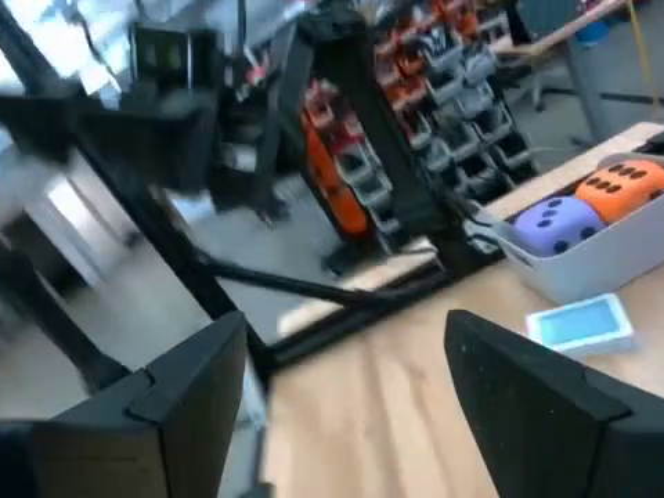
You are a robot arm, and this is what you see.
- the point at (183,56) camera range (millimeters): 290
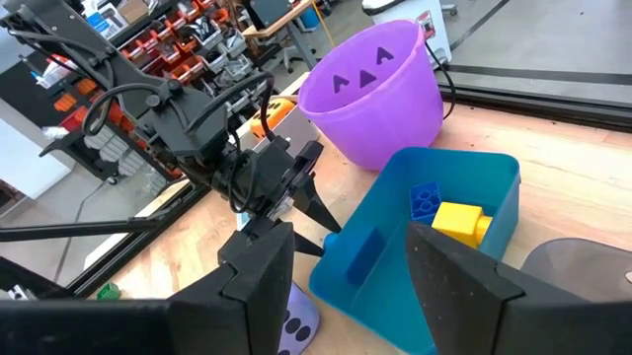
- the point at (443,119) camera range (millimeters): 449
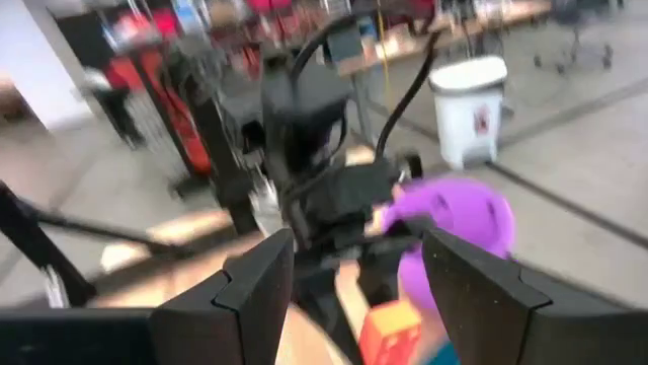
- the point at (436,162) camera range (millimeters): 2392
